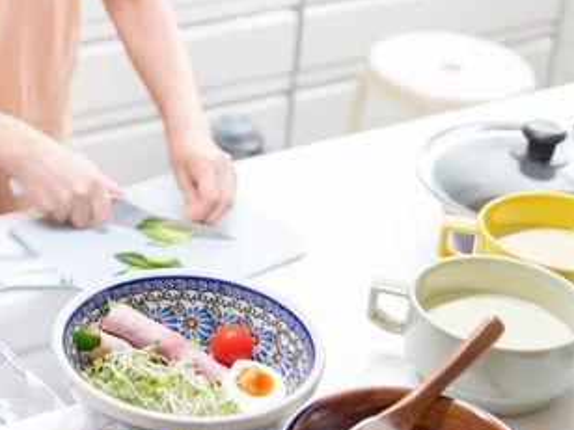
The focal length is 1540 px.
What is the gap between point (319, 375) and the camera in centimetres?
120

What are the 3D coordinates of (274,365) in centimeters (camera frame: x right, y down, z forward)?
(-1, 12, 127)

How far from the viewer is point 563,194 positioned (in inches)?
60.9

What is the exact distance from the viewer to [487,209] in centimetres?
151

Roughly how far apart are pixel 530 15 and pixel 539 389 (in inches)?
119

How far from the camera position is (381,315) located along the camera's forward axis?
1.39 meters

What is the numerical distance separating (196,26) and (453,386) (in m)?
2.35

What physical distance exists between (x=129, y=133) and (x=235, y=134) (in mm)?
819

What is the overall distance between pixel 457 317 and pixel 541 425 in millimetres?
118

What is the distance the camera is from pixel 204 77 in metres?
3.59

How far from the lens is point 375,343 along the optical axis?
4.64 feet

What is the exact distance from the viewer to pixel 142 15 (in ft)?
6.71

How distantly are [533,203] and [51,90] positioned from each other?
71 cm

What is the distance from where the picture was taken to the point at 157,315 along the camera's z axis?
1.32 meters

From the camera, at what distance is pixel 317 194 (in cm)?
182

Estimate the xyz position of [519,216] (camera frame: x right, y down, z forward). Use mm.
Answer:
(225, 2, 1540)

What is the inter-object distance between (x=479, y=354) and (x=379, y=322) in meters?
0.21

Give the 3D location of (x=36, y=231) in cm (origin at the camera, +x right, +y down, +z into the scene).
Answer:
(-28, 2, 172)
